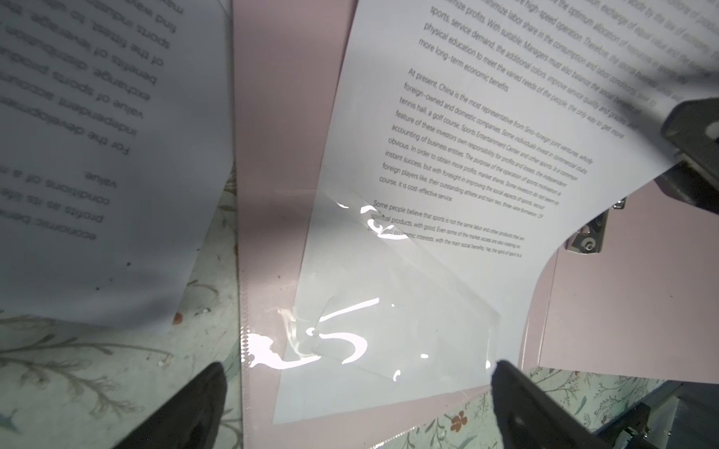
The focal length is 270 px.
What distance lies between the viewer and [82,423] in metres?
0.105

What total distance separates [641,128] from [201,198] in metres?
0.247

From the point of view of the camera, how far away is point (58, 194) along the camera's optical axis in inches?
3.57

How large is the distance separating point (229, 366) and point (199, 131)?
0.100 meters

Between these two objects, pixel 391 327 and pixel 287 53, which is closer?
pixel 287 53

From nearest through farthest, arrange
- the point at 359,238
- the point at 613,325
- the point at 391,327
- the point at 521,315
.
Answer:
the point at 359,238 → the point at 391,327 → the point at 521,315 → the point at 613,325

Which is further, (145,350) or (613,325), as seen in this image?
(613,325)

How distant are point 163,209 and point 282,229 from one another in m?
0.047

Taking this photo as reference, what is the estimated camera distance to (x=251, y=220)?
12.1cm

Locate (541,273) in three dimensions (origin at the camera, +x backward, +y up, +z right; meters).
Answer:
(-0.227, -0.038, 0.153)

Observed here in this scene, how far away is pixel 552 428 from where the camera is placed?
0.067 m

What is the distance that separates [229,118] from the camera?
110 mm

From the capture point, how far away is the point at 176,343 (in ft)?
0.380

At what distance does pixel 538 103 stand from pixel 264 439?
0.244 meters

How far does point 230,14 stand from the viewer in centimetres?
10.4

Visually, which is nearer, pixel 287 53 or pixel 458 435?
pixel 287 53

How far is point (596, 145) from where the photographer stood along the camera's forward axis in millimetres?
182

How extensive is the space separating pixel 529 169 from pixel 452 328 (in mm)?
118

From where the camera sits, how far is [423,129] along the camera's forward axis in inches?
5.98

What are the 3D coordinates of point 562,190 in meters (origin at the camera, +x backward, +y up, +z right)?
(-0.203, 0.024, 0.153)

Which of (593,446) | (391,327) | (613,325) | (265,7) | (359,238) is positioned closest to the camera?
(593,446)

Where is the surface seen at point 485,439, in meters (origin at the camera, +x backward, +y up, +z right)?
(-0.243, -0.180, 0.112)

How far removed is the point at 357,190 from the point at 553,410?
10.7 cm
